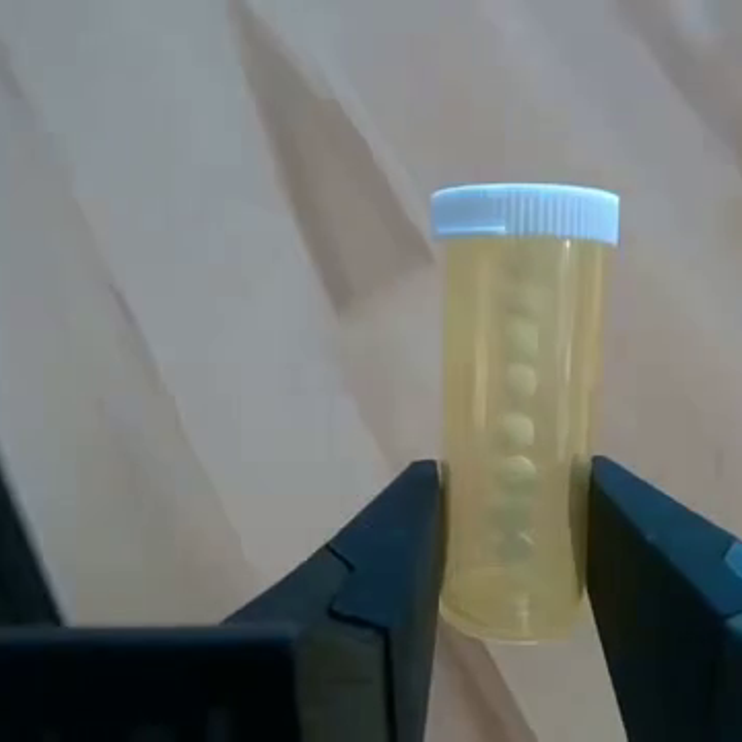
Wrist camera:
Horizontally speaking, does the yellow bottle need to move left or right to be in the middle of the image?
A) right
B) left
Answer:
B
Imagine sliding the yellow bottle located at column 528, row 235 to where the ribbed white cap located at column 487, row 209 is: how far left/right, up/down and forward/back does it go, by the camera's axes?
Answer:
0.6 centimetres left, 0.4 centimetres up and 0.0 centimetres forward
